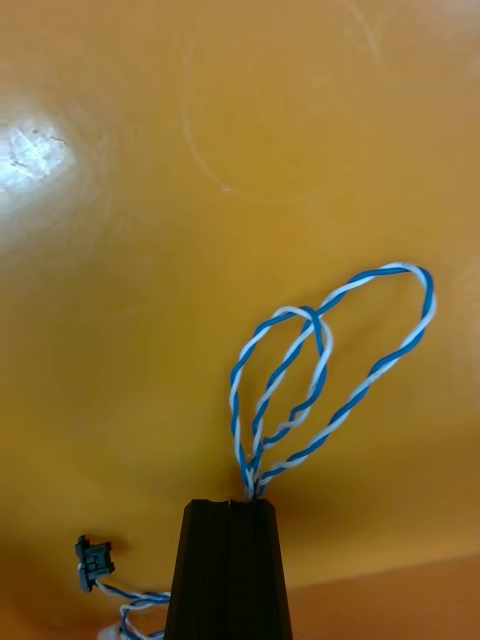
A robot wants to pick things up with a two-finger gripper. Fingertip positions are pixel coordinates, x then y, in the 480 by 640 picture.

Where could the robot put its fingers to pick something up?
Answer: [[312, 324], [431, 378]]

